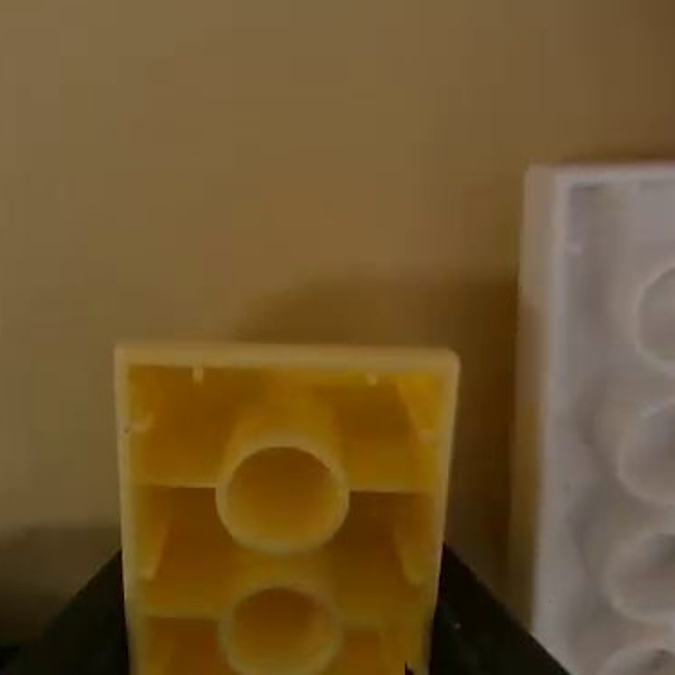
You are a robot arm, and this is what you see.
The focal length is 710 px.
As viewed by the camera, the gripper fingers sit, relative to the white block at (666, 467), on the left.
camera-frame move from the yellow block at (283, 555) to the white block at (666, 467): 4.6 cm right, 0.7 cm up and 1.1 cm forward
